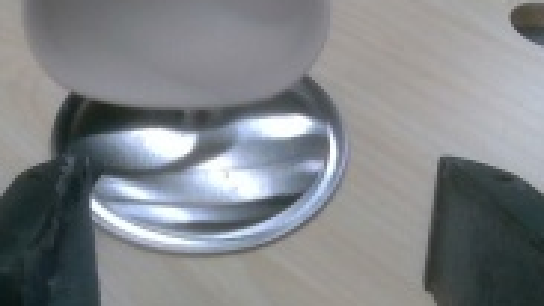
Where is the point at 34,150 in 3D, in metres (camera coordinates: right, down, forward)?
(-0.119, -0.001, 0.311)

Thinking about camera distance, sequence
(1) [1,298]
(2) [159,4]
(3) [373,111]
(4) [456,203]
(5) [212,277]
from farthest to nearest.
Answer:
(3) [373,111] → (5) [212,277] → (2) [159,4] → (4) [456,203] → (1) [1,298]

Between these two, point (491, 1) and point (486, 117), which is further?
point (491, 1)

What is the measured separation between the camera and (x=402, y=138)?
0.34 m

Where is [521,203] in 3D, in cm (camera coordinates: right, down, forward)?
(3.2, 0.6, 8.7)

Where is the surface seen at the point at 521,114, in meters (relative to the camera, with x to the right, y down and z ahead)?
(0.131, -0.020, 0.359)

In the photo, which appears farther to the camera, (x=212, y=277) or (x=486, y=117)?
(x=486, y=117)

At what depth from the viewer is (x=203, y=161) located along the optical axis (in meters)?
0.31

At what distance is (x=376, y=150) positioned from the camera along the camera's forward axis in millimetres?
332

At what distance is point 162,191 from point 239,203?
36 mm

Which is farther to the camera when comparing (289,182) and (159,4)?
(289,182)

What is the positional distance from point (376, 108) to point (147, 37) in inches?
7.29

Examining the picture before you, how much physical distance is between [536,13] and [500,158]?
15.0 centimetres

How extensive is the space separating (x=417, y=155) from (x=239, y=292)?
12.0 centimetres

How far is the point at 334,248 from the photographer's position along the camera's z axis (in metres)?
0.29

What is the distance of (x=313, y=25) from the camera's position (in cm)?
20.2

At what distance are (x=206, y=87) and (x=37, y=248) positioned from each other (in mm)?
127

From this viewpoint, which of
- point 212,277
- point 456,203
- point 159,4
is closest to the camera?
point 456,203

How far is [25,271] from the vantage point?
0.219 feet

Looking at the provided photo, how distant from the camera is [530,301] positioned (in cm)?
7.8

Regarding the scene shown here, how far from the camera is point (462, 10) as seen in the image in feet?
1.40

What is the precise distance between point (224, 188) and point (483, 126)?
0.14 m

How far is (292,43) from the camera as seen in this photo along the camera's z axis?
200 millimetres
